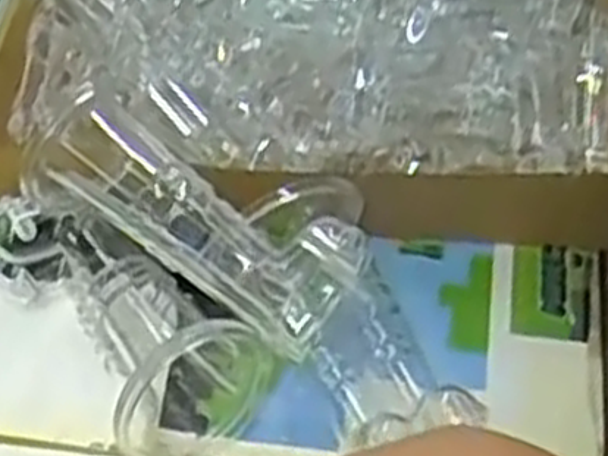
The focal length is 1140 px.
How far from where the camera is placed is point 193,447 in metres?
0.473

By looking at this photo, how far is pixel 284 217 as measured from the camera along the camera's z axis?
0.490 meters

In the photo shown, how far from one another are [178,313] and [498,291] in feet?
0.480

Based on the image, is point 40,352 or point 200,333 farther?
point 40,352

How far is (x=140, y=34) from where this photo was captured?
0.542 m

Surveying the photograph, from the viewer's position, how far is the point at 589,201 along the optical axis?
0.503 metres

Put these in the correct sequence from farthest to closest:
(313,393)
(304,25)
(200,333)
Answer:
(304,25) → (313,393) → (200,333)

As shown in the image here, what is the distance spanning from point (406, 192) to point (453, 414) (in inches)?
4.60

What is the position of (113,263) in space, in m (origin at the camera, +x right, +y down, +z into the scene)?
(-0.081, 0.015, 0.484)

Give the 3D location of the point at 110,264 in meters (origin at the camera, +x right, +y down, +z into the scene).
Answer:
(-0.082, 0.016, 0.484)

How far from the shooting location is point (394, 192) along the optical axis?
0.509 m

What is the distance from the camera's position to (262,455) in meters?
0.473

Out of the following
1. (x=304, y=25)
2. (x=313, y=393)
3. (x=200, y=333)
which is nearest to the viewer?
(x=200, y=333)

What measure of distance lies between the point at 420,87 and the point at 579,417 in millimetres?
157

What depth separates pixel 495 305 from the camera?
51.6 centimetres

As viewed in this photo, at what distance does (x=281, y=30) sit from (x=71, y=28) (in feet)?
0.371

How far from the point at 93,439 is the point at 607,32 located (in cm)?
29.4

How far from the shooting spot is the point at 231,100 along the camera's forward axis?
0.537m

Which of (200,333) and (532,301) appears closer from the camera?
(200,333)

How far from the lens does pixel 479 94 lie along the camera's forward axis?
510 mm

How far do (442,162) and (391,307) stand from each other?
78 millimetres

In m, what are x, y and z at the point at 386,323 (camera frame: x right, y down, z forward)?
(0.034, 0.039, 0.469)

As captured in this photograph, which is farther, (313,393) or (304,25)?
(304,25)
